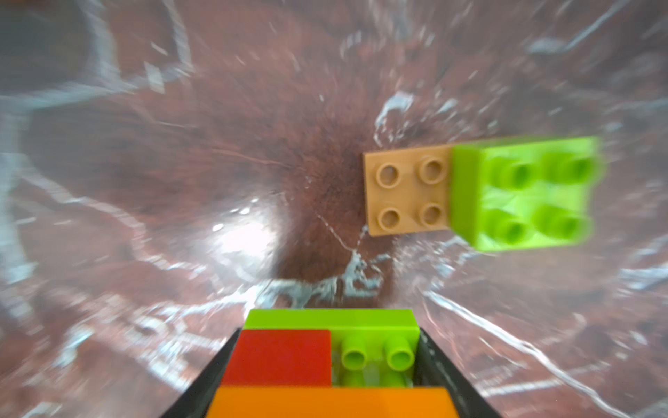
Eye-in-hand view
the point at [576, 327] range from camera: 11.9 cm.
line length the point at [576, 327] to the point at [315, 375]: 14.0 cm.
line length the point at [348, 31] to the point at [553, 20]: 7.4 cm.
